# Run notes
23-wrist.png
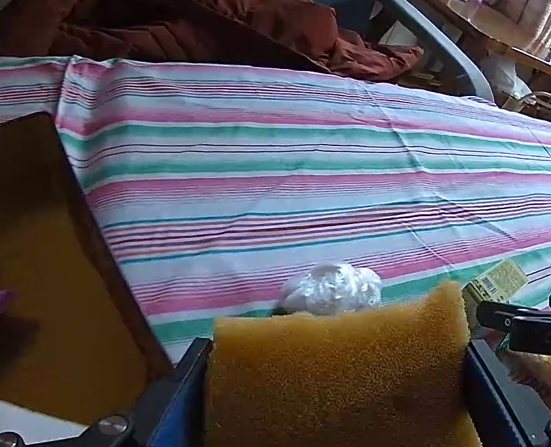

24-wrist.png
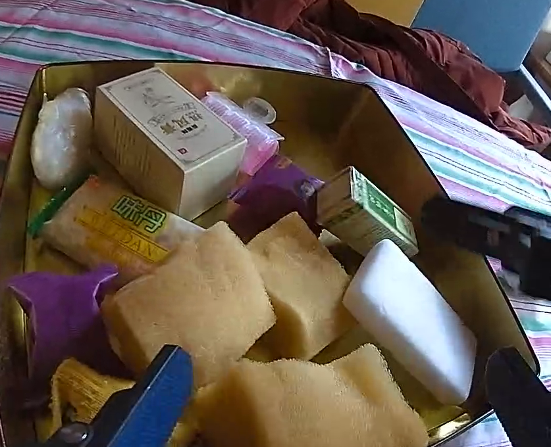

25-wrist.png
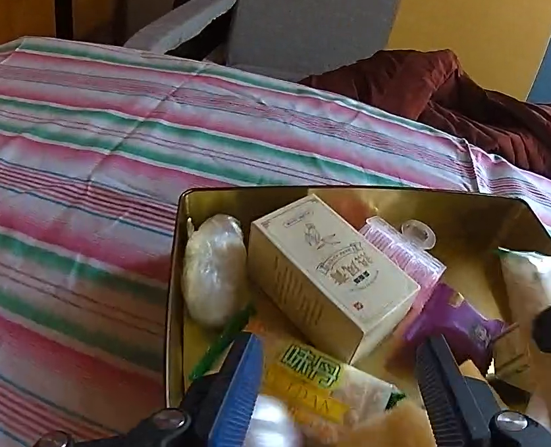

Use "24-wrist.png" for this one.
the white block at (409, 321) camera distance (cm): 20.3
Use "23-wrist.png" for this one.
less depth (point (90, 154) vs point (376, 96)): point (90, 154)
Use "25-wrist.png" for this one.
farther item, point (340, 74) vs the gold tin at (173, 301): point (340, 74)
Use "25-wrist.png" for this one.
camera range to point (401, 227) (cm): 30.2
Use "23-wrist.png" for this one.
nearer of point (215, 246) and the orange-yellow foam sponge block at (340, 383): orange-yellow foam sponge block at (340, 383)
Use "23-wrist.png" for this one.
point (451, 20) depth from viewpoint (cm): 90.4
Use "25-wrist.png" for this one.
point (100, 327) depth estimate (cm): 23.7
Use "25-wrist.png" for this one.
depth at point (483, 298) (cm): 28.2
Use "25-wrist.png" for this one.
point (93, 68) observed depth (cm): 47.5
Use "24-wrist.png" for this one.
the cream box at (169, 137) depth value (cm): 22.3
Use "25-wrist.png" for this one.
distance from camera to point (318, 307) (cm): 21.9
